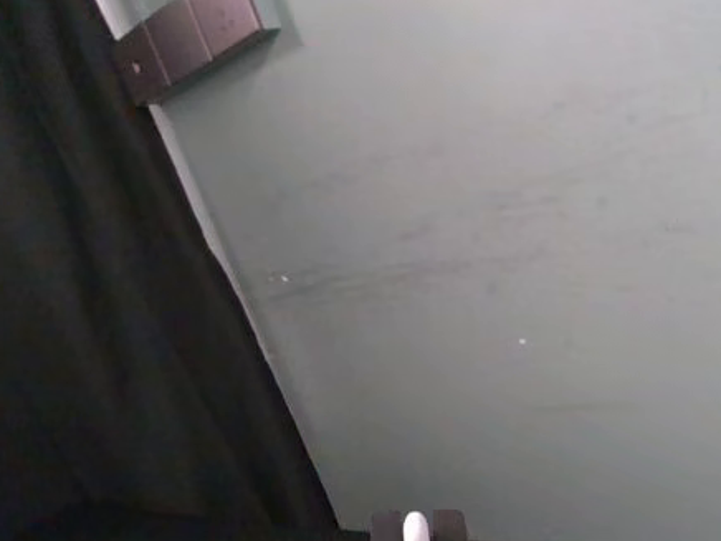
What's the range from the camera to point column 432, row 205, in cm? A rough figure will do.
It's about 75 centimetres away.
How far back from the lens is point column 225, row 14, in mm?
The camera is 768 millimetres from point column 225, row 14.
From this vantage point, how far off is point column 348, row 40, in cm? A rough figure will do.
It's roughly 74 centimetres from the lens.
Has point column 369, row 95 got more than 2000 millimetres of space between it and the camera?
Nope
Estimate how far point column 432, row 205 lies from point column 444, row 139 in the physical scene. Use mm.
Straight line: 79 millimetres.
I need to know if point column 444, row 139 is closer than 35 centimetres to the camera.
Nope
